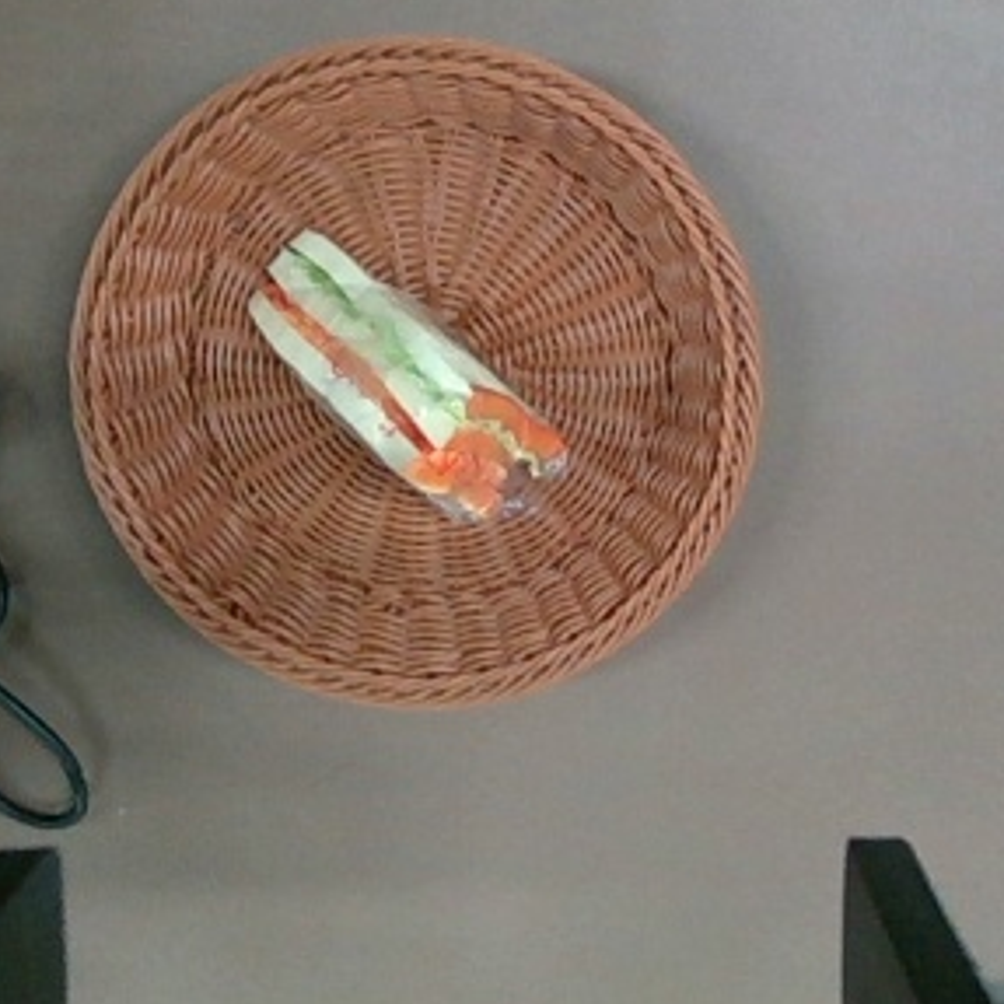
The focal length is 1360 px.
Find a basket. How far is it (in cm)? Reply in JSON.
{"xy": [484, 180], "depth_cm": 61.0}
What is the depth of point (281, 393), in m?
0.623
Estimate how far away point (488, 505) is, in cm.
58.3
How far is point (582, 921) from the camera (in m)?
0.683
